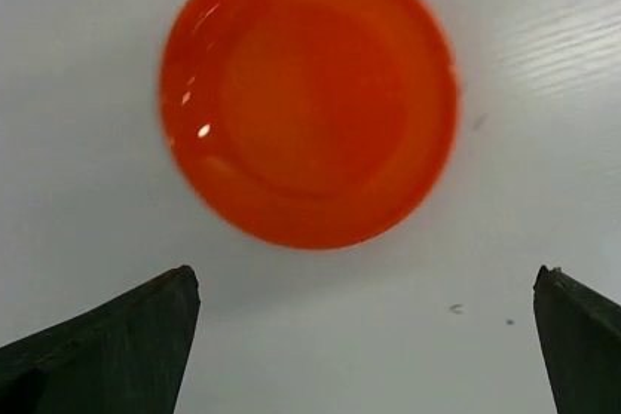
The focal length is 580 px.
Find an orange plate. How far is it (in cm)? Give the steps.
Location: (306, 97)
Edges: (158, 96), (458, 96)
Apparent size = 458 − 158 = 300 px
Real size ≈ 15.2 cm
Depth = focal length × real size / apparent size = 580 × 15.2 / 300 = 29.4 cm
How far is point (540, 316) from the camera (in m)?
0.15
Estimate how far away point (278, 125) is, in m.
0.30
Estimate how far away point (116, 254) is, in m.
0.33
